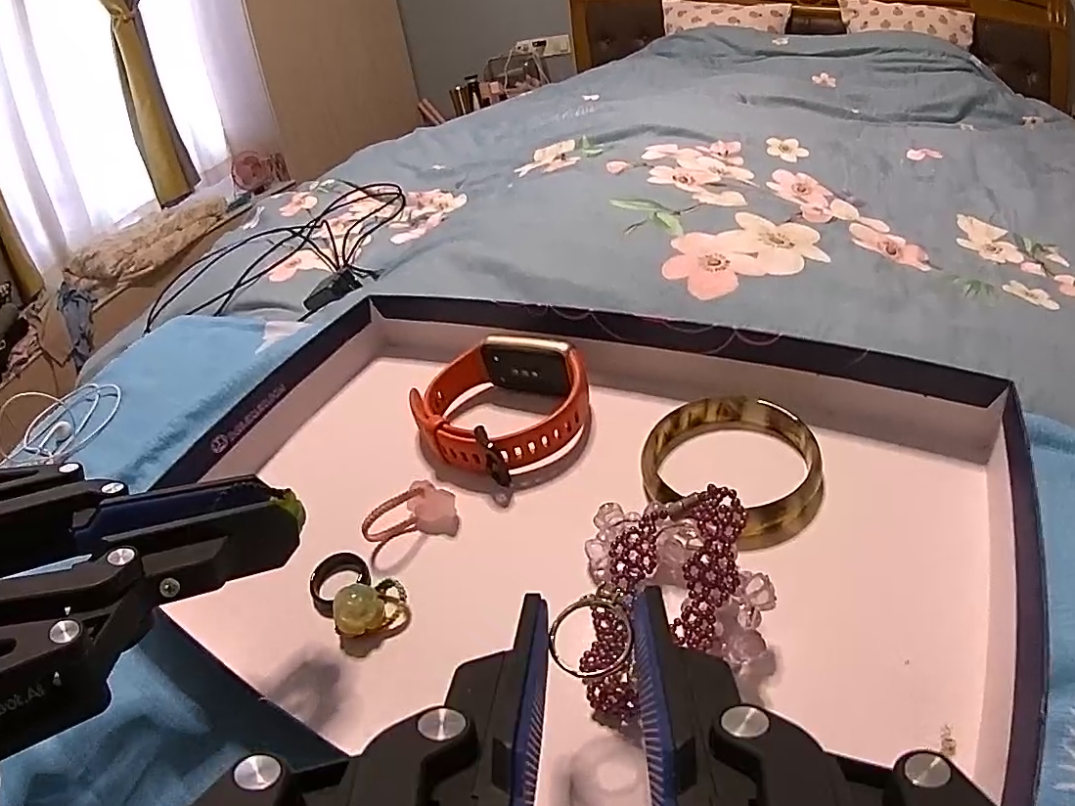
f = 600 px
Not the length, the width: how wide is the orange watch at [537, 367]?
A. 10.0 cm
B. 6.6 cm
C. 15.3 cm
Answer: B
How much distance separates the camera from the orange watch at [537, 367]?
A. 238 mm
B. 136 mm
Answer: A
